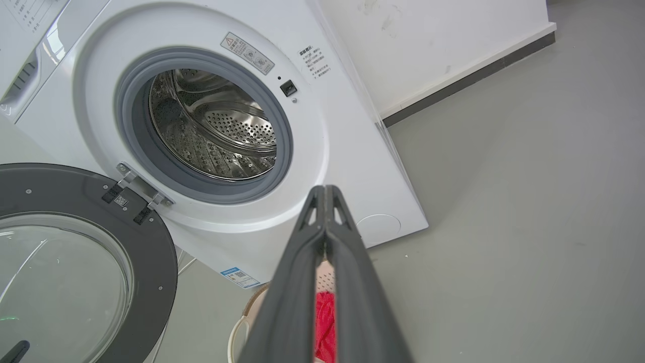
Prompt: Depth of point (334,13) from the viewer? Answer in cm. Roughly is fine. Format: JSON
Response: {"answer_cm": 84}

Prompt: Depth of point (501,56) from the viewer? Answer in cm. Roughly is fine. Format: JSON
Response: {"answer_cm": 89}

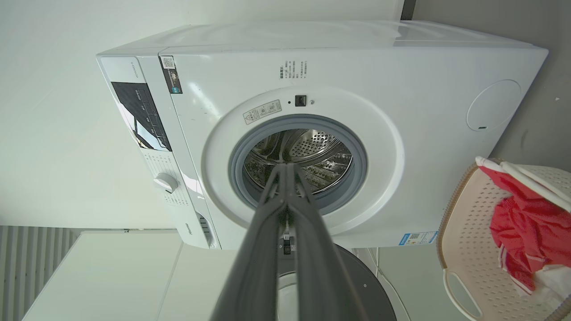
Prompt: Depth of point (295,82) from the viewer? Answer in cm. Roughly is fine. Format: JSON
Response: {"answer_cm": 39}

Prompt: Depth of point (523,56) from the viewer? Answer in cm. Roughly is fine. Format: JSON
Response: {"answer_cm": 37}

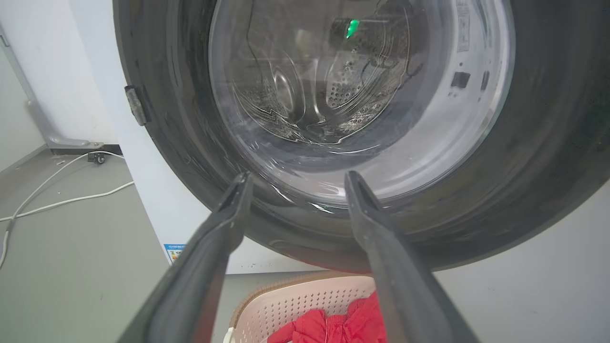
Prompt: Depth of point (125,98) from the viewer? Answer in cm. Roughly is fine. Format: JSON
Response: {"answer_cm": 30}

Prompt: Depth of point (160,47) from the viewer? Answer in cm. Roughly is fine. Format: JSON
Response: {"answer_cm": 26}

